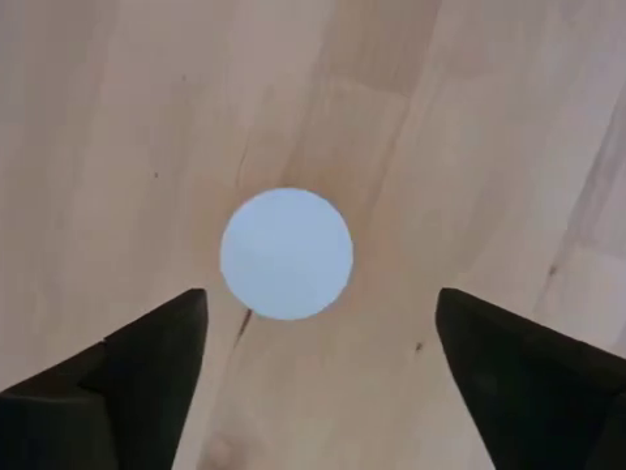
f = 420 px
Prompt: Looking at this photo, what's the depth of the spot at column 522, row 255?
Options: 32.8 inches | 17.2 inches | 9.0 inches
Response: 9.0 inches

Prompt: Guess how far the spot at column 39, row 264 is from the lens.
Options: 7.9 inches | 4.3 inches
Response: 7.9 inches

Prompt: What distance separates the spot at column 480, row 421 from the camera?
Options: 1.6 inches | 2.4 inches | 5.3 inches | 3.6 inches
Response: 3.6 inches

